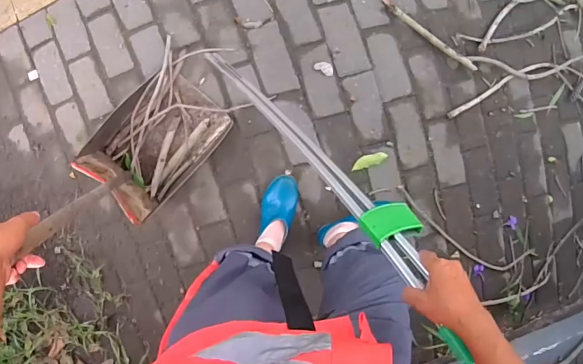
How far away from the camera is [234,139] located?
116.8cm

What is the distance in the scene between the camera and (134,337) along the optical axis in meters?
1.256

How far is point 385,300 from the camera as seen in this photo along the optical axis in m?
0.656

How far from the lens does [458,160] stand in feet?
3.988

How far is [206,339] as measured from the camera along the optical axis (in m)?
0.380

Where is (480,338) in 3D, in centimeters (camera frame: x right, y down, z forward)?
(21.5, 15.6, 41.4)

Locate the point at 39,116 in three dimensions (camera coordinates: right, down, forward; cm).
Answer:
(-73.8, -22.2, 112.2)

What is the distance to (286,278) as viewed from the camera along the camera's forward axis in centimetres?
55.6

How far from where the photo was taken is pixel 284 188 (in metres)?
1.166

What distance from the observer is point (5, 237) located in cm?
38.0

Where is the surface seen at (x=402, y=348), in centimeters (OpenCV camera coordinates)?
(17.7, 23.9, 60.1)

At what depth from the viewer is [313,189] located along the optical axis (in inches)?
47.23

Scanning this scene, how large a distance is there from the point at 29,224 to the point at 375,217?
1.490 feet
